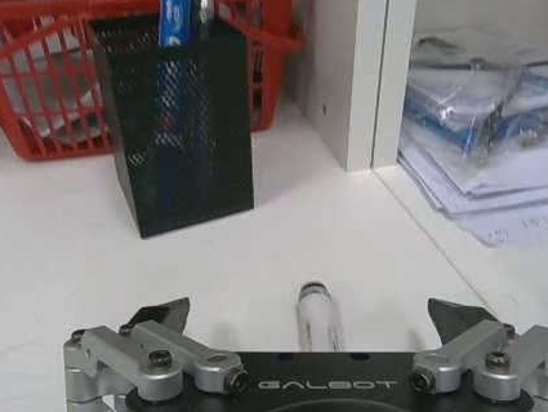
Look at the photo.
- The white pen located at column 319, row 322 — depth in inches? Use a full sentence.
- The image puts the white pen located at column 319, row 322 at a depth of 8.7 in.
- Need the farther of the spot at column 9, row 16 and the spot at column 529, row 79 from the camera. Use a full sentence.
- Of the spot at column 9, row 16 and the spot at column 529, row 79, the camera is farther from the spot at column 529, row 79.
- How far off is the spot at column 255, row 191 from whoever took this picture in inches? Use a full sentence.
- The spot at column 255, row 191 lies at roughly 13.2 in from the camera.
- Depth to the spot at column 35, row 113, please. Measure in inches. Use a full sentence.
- The z-distance from the camera to the spot at column 35, row 113 is 13.5 in.
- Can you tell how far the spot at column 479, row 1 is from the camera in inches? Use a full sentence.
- Relative to the camera, the spot at column 479, row 1 sits at a depth of 22.3 in.
